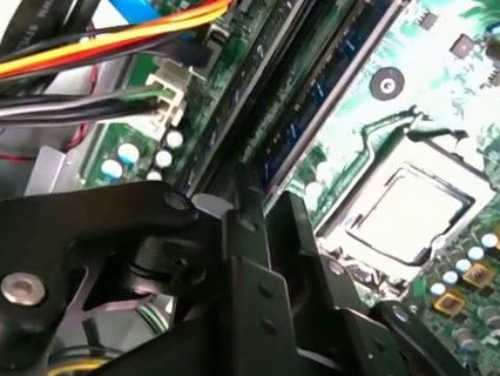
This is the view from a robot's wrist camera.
Operator: What's the actual width across the square silver processor?
Robot: 56mm
Operator: What's the z-distance of the square silver processor from the camera?
Robot: 179mm
